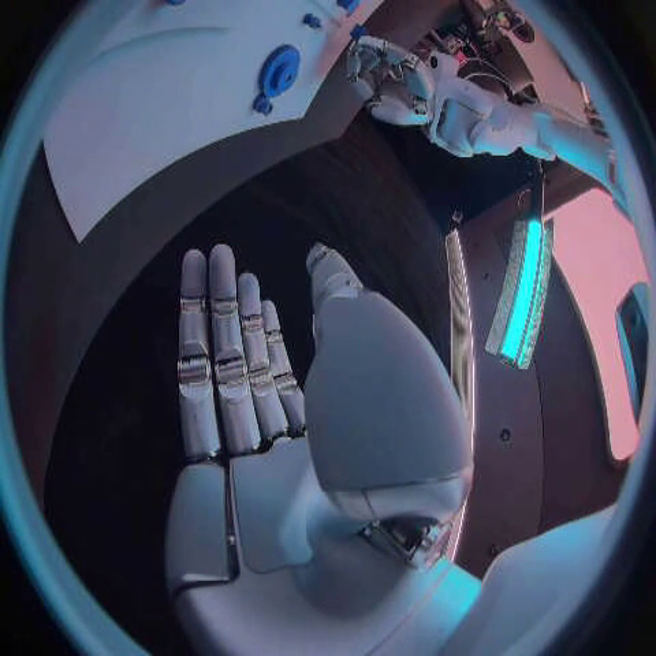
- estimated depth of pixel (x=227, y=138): 17.5 cm.
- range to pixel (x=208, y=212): 26.1 cm.
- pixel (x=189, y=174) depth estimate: 16.3 cm.
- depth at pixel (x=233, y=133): 17.5 cm.
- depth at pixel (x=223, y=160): 20.4 cm.
